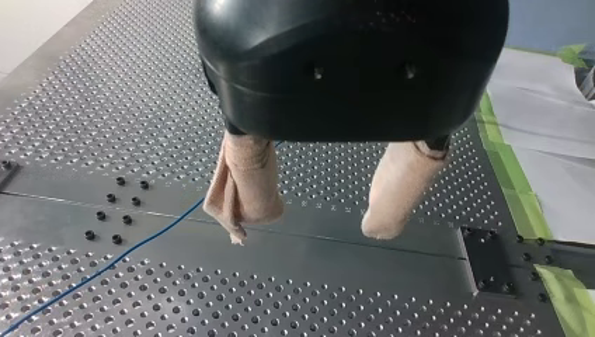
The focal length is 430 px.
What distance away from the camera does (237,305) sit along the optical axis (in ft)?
1.462

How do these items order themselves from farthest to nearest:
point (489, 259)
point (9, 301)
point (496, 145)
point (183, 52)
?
point (183, 52), point (496, 145), point (489, 259), point (9, 301)

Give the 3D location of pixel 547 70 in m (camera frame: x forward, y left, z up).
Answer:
(0.988, -0.567, 0.256)

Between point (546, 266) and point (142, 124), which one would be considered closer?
point (546, 266)

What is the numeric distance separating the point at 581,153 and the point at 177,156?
681mm

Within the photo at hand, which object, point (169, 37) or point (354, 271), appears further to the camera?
point (169, 37)

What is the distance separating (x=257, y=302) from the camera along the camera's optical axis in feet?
1.492

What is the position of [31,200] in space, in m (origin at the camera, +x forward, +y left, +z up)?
(0.507, 0.321, -0.022)

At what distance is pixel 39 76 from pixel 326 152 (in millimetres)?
480

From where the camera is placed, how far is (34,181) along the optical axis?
52.8 centimetres

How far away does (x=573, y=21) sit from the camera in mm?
1169

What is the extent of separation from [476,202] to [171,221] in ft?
1.376

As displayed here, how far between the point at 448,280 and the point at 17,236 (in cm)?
49.0

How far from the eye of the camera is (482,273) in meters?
0.516

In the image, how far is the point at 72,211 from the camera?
1.654 ft

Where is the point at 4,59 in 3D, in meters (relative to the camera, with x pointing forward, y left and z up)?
(0.765, 0.535, 0.219)

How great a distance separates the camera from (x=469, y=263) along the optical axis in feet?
1.724

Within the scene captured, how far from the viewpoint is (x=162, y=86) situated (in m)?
0.721

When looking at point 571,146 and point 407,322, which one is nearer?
point 407,322

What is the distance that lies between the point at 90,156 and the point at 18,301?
21.8cm

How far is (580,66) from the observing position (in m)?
1.043

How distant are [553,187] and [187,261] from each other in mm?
558

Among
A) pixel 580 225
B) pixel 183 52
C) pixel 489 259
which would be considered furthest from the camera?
pixel 183 52
